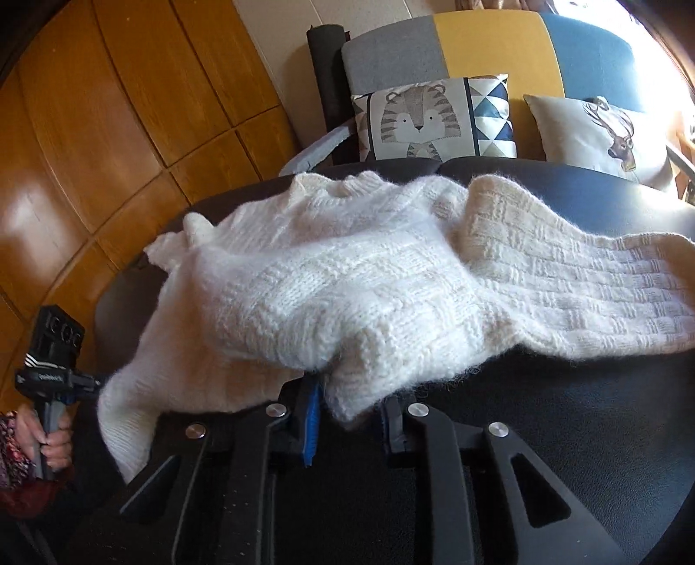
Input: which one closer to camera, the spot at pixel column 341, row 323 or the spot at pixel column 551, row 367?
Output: spot at pixel column 341, row 323
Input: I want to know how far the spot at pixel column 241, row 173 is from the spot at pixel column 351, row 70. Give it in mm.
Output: 697
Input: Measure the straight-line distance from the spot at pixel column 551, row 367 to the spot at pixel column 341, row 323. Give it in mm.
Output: 141
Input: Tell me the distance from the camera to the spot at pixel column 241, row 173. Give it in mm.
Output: 1142
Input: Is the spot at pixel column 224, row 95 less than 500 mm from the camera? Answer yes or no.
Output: No
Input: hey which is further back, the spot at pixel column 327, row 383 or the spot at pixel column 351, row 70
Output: spot at pixel column 351, row 70
